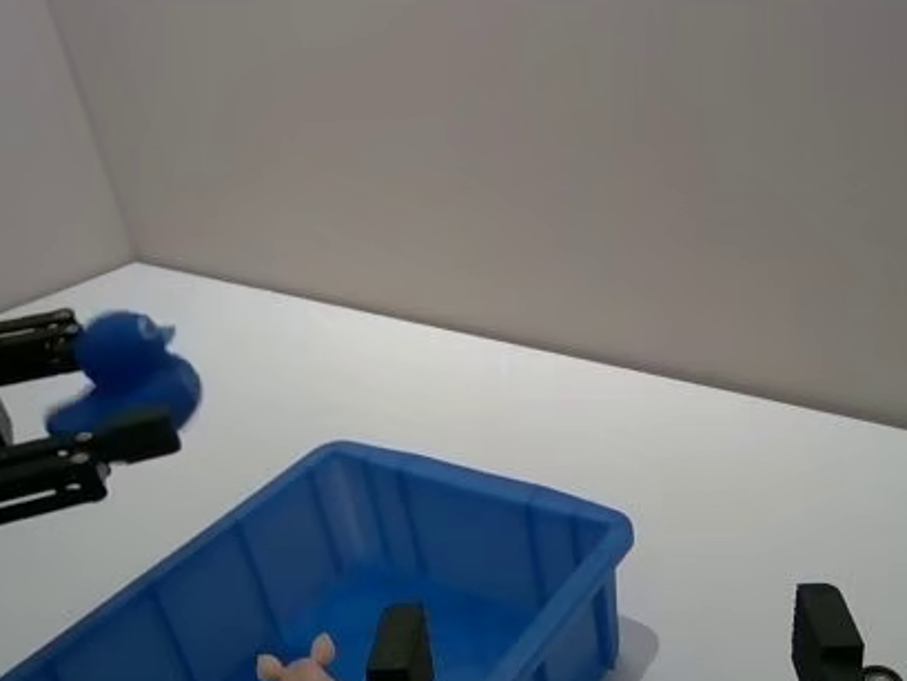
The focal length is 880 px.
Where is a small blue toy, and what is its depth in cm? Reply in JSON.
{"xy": [125, 356], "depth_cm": 30.1}
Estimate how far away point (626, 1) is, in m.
0.51
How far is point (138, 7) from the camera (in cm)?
74.0
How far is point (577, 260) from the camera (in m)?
0.62
